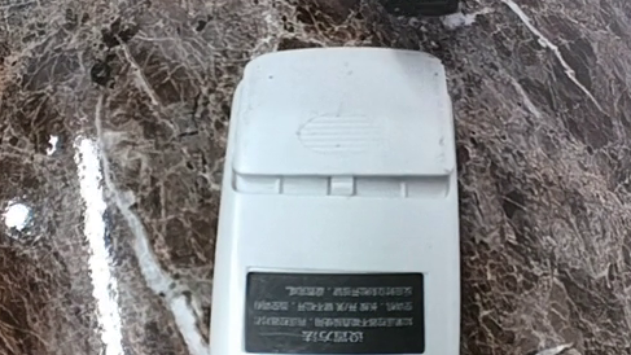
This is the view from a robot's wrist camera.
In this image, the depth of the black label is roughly 9 cm.
